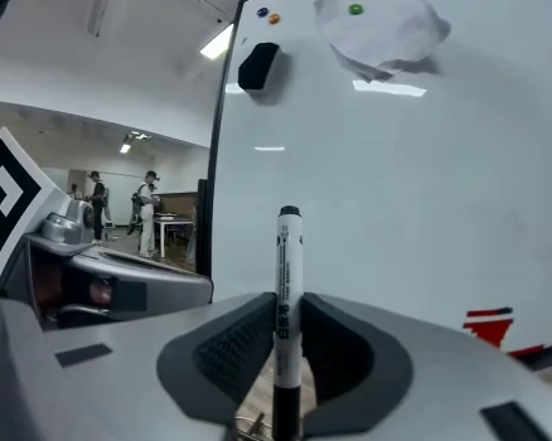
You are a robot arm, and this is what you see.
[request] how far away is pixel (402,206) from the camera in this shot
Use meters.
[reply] 0.25 meters or so.
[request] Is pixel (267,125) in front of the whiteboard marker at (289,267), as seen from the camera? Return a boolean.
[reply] False
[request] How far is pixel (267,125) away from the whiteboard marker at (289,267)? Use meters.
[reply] Estimated: 0.31 meters.
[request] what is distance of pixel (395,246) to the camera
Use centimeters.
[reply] Roughly 26 centimeters from the viewpoint.
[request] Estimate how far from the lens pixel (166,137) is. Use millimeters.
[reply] Roughly 2695 millimeters from the viewpoint.
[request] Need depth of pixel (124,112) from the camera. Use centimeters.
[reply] About 205 centimeters.
